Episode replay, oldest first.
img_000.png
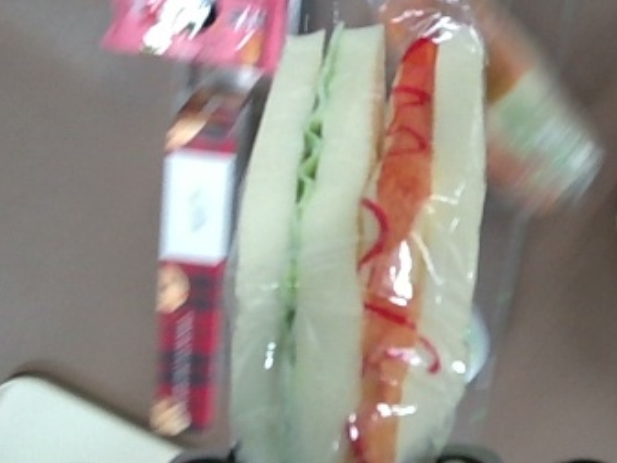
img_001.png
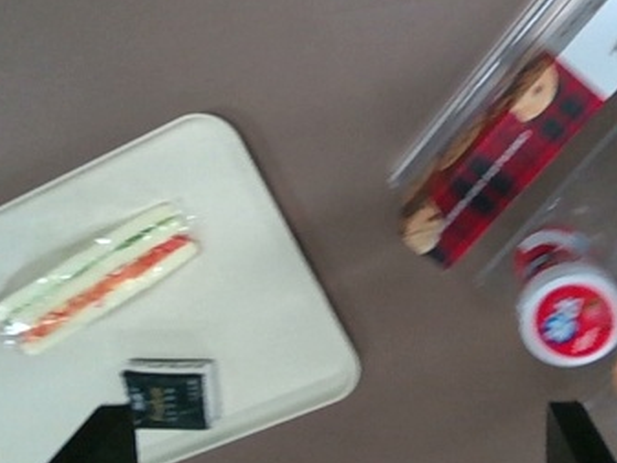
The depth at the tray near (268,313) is six hundred millimetres.
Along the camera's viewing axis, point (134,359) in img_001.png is six hundred forty millimetres out.
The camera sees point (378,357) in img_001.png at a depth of five hundred ninety-five millimetres.
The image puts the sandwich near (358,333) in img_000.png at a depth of one hundred twenty-eight millimetres.
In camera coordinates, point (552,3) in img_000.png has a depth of four hundred ninety-three millimetres.
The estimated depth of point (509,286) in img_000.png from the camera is five hundred ninety-one millimetres.
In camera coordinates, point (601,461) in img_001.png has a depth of one hundred twelve millimetres.
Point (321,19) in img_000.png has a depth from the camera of five hundred ten millimetres.
